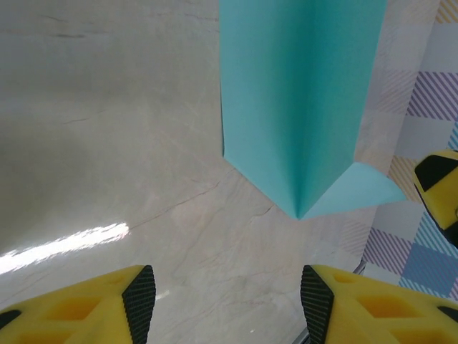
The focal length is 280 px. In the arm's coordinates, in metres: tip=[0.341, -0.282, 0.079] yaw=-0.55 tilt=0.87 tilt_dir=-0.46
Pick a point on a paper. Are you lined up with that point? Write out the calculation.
Paper: at (300, 107)
Spot straight below the gripper: (130, 220)
Offset right in the image ≈ 0.148 m
Offset up in the image ≈ 0.032 m
Image right, in the arm's axes = (cos(yaw), sin(yaw)) = (cos(-0.55), sin(-0.55)) = (0.853, -0.523)
Image up, in the arm's axes = (-sin(yaw), cos(yaw)) = (0.523, 0.853)
Move = offset right × image right + offset up × image up = 0.148 × (0.853, -0.523) + 0.032 × (0.523, 0.853) = (0.143, -0.050) m
Goal = tip + move = (0.341, -0.282) + (0.143, -0.050) = (0.484, -0.332) m
Length of the move = √(0.143² + (-0.050)²) = 0.151 m
Lined up (within 0.02 m)? 0.151 ≥ 0.02, so no
